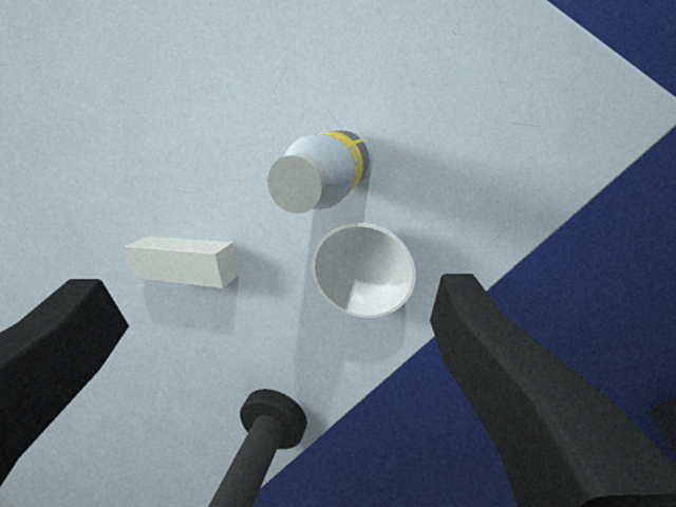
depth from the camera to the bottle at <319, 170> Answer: ~15.8 cm
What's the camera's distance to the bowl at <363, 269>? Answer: ~29.4 cm
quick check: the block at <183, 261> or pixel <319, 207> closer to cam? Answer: Pixel <319, 207>
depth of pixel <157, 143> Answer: ~30.2 cm
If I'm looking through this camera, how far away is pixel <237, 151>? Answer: ~28.4 cm
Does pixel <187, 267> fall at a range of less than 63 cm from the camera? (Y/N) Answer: Y
